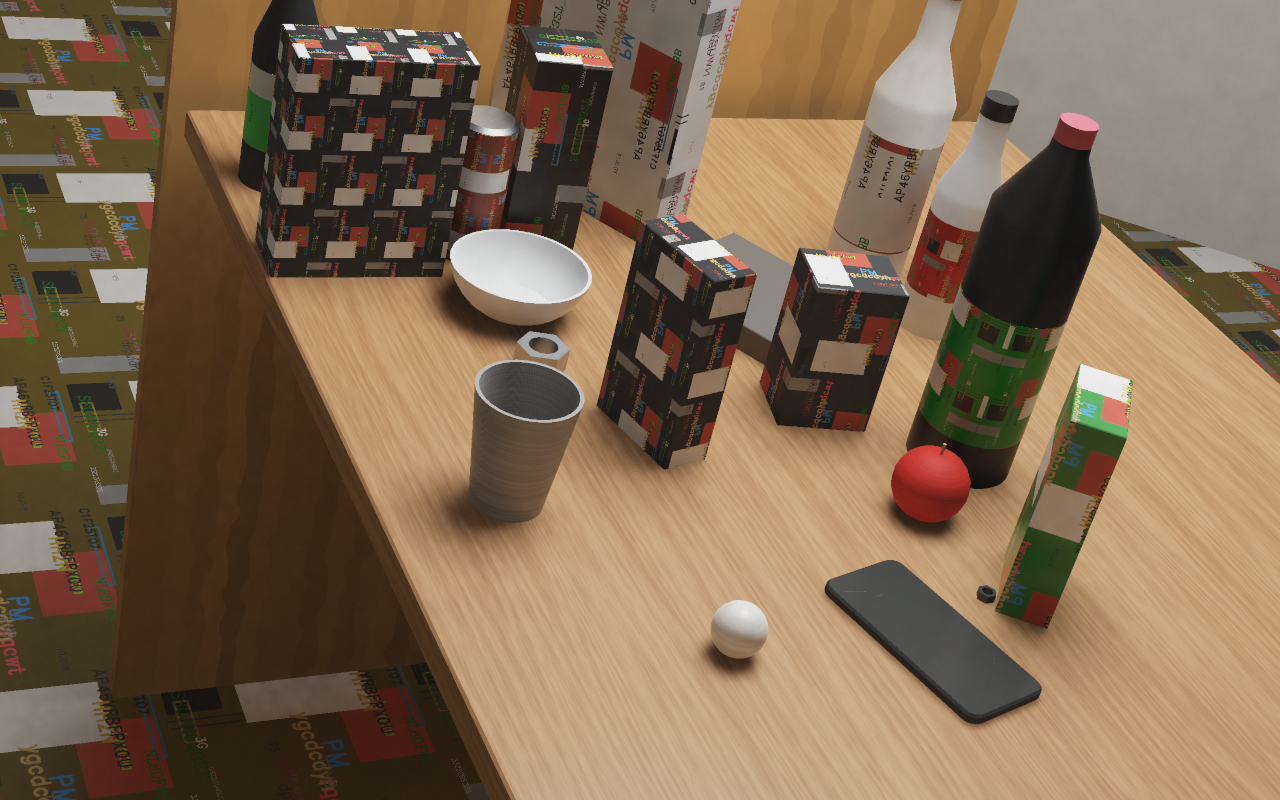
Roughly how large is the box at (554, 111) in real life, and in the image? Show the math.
Physical size ≈ 17.9 cm
Edges: (531, 232), (570, 30)
Size in the image = √((570 − 531)² + (232 − 30)²) = 206 px
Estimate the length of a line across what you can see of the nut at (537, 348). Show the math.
Physical size ≈ 4.3 cm
Edges: (516, 343), (568, 355)
Size in the image = √((568 − 516)² + (355 − 343)²) = 53 px
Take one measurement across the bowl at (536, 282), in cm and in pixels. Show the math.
Physical size ≈ 11.7 cm
Edges: (451, 261), (584, 294)
Size in the image = √((584 − 451)² + (294 − 261)²) = 137 px
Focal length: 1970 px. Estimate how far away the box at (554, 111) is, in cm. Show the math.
Depth = focal length × physical size ÷ size in the image = 1970 × 17.9 ÷ 206 = 171.2 cm
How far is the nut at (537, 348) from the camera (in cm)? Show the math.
Depth = focal length × physical size ÷ size in the image = 1970 × 4.3 ÷ 53 = 159.8 cm
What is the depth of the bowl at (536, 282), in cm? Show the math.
Depth = focal length × physical size ÷ size in the image = 1970 × 11.7 ÷ 137 = 168.2 cm
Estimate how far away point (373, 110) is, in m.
1.587
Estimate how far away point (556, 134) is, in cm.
168.6
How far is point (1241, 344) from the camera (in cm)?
370.0
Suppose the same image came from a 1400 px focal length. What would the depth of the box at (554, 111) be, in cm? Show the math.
Depth = focal length × physical size ÷ size in the image = 1400 × 17.9 ÷ 206 = 121.7 cm
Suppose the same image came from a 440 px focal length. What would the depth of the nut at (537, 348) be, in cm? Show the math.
Depth = focal length × physical size ÷ size in the image = 440 × 4.3 ÷ 53 = 35.7 cm
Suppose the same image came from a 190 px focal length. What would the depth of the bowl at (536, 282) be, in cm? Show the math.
Depth = focal length × physical size ÷ size in the image = 190 × 11.7 ÷ 137 = 16.2 cm
